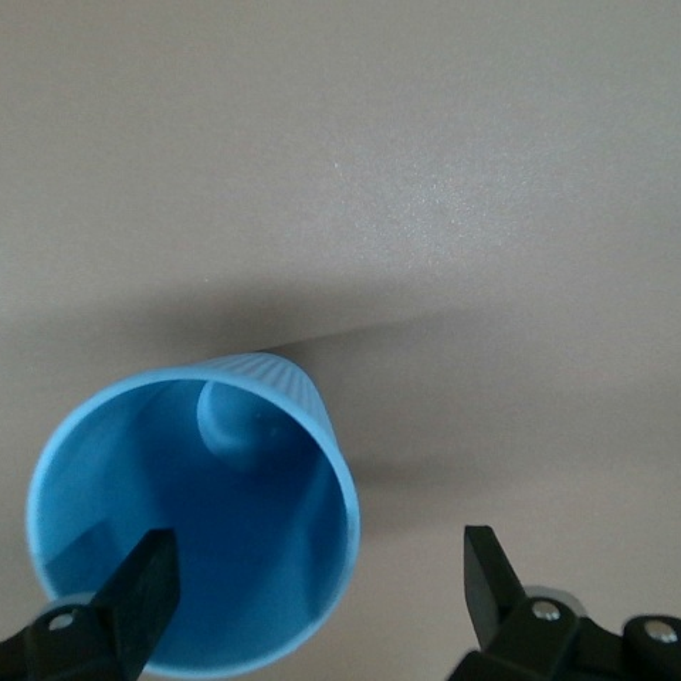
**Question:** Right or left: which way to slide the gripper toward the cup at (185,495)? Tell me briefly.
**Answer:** Left, I think.

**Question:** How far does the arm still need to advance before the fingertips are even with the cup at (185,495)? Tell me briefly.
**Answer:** Roughly 4.8 cm.

